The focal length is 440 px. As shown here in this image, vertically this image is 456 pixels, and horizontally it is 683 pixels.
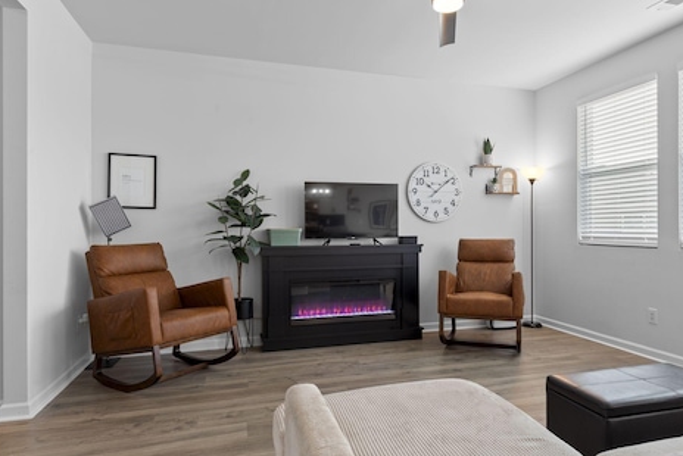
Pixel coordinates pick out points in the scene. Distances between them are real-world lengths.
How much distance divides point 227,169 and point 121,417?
224 centimetres

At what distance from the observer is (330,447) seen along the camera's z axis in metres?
0.90

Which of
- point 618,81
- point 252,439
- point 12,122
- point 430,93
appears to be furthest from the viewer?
point 430,93

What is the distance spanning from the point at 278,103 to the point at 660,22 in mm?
3206

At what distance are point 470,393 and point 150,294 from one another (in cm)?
217

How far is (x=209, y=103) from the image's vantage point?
408 cm

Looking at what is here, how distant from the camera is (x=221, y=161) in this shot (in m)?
4.10

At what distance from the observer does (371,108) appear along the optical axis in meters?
4.44

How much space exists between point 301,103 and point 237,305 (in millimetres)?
1976

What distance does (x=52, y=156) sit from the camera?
2982mm

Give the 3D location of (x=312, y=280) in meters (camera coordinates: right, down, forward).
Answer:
(-0.25, 0.48, 4.04)

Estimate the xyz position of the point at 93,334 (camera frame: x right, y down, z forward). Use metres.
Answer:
(-1.59, 0.69, 2.97)

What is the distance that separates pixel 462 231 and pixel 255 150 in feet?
7.50

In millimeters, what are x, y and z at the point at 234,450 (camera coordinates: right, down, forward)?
(-491, 1044, 2087)

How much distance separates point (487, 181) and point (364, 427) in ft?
12.9

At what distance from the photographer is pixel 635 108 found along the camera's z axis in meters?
3.58

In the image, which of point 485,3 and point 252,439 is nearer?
point 252,439

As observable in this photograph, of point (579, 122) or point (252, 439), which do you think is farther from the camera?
point (579, 122)

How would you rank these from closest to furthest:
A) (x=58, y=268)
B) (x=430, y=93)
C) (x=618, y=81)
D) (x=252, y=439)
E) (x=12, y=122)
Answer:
(x=252, y=439) → (x=12, y=122) → (x=58, y=268) → (x=618, y=81) → (x=430, y=93)

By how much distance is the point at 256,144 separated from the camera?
13.7 feet

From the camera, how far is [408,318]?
4.16 m

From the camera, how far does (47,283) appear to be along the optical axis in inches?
114

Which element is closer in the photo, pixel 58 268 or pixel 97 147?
pixel 58 268
